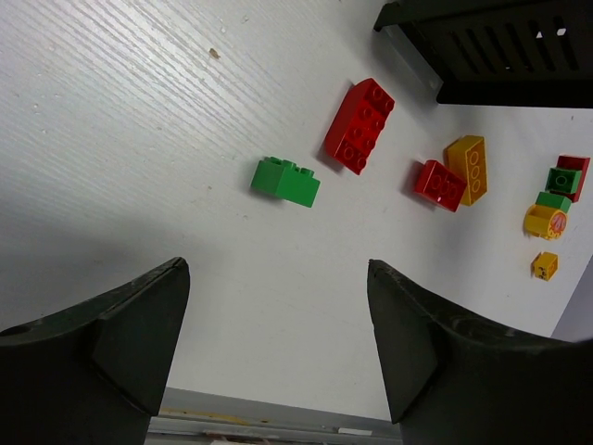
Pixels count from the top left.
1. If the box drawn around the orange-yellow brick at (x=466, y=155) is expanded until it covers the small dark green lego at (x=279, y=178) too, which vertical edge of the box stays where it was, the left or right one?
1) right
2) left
1) right
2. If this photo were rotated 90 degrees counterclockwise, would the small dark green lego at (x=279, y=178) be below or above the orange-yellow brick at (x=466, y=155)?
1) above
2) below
2) below
